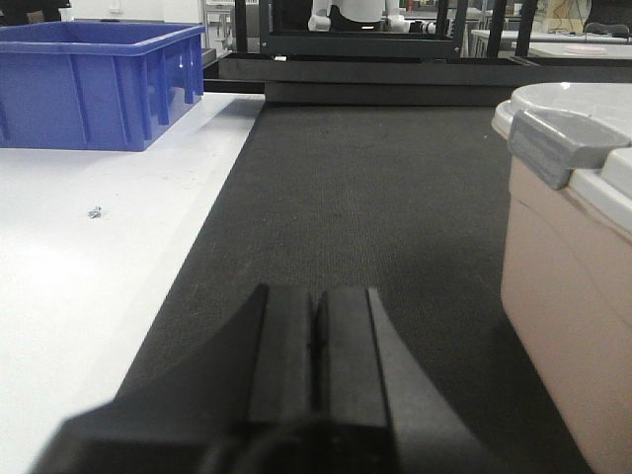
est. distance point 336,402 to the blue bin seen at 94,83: 73.4 cm
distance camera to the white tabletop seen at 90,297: 39.7 cm
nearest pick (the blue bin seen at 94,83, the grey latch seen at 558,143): The grey latch
